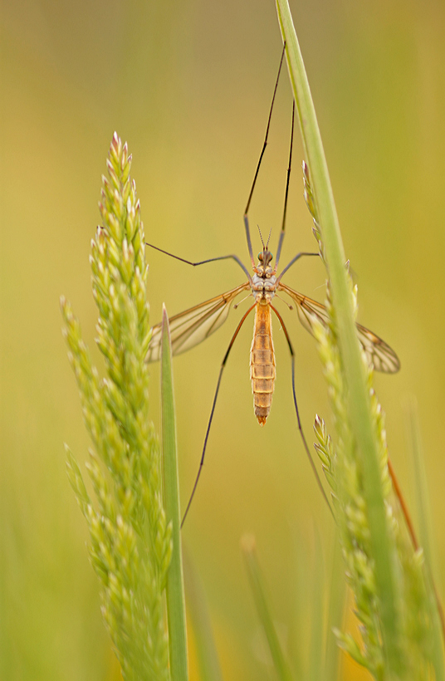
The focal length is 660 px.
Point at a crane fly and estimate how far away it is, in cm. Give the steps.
Pixel: (262, 325)
Edges: (183, 521), (282, 52)
Apparent size = sqrt((282 - 183)^2 + (521 - 52)^2) = 479 px
True size ≈ 5.5 cm
Distance = focal length * true size / apparent size = 660 * 5.5 / 479 = 7.6 cm
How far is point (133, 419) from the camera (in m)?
0.044
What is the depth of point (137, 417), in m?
0.044
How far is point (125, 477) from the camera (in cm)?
4.3
